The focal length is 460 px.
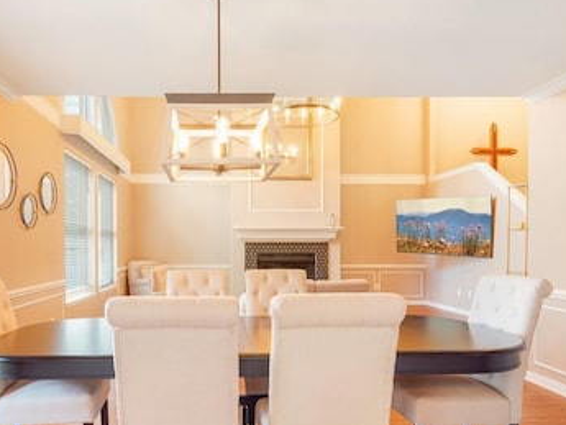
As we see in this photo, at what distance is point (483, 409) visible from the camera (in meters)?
2.13

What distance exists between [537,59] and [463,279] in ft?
12.0

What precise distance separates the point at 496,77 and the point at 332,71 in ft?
4.13

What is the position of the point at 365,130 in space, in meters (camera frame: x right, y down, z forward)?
(1.27, -1.31, 7.95)

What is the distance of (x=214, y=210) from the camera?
7.67 m

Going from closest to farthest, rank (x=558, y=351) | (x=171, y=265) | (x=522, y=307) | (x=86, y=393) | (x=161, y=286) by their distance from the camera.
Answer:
(x=86, y=393) < (x=522, y=307) < (x=558, y=351) < (x=161, y=286) < (x=171, y=265)

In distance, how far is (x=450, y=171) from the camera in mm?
7132

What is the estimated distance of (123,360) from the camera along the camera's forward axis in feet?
4.60

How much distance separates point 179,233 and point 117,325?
20.8 feet

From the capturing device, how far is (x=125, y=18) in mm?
2529

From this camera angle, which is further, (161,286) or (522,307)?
(161,286)

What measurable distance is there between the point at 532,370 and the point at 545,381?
163 mm

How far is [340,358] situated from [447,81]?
286cm

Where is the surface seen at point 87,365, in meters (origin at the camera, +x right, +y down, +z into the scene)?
(-0.76, 0.59, 1.66)

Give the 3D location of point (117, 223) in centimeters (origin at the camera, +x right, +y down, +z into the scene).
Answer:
(-245, 18, 653)

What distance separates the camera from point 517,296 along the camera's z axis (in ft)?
7.95

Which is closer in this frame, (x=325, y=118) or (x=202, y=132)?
(x=202, y=132)

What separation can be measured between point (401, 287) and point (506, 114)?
309cm

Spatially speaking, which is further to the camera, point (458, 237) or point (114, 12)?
point (458, 237)

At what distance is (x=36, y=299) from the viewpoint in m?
3.57

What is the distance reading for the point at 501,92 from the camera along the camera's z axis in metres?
4.14

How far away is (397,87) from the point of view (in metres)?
3.85

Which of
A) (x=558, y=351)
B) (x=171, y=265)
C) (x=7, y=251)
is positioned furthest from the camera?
(x=171, y=265)
